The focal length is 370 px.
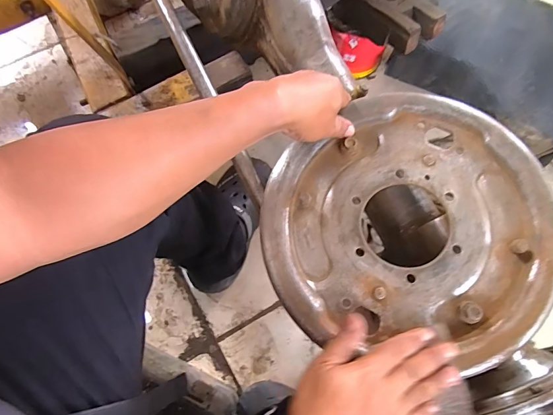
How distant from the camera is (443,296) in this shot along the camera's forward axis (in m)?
0.371

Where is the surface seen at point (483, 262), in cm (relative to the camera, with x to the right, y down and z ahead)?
(21.3, 5.7, 37.8)

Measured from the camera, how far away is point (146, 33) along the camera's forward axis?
70.8 centimetres

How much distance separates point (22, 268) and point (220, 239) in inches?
13.36

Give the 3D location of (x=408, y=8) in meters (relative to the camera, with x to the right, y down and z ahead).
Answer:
(0.233, -0.352, 0.659)

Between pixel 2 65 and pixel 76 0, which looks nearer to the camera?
pixel 76 0

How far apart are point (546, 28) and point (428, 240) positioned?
2.096 feet

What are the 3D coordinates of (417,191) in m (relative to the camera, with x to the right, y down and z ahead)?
(0.166, -0.018, 0.434)

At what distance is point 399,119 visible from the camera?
42.4 centimetres

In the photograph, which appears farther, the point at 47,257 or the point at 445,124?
the point at 445,124

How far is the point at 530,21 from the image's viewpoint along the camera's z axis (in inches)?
29.52

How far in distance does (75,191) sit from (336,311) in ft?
0.856

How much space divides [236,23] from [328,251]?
37.2 cm

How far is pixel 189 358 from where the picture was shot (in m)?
0.688

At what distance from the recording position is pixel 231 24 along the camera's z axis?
1.824 ft

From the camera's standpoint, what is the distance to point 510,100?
0.704 metres

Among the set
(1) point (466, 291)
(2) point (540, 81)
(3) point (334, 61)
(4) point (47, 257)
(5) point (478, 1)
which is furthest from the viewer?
(5) point (478, 1)

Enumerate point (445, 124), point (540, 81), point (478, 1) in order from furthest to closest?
1. point (478, 1)
2. point (540, 81)
3. point (445, 124)

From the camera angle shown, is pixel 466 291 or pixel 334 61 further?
pixel 334 61

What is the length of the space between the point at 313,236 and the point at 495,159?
0.701 ft

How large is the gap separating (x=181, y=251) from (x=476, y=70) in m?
0.653

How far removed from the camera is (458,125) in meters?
0.414

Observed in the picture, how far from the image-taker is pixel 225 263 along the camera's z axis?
0.618 m
